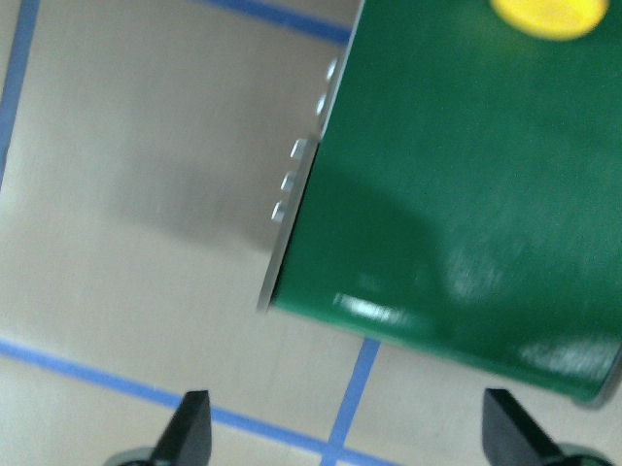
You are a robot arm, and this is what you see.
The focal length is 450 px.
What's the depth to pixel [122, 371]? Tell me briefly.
Pixel [122, 371] sits about 278 mm away.

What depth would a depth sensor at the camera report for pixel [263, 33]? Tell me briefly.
I'd say 245 mm.

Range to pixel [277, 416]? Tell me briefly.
280 mm from the camera.

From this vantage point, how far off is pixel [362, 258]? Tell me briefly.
I'd say 190 mm.

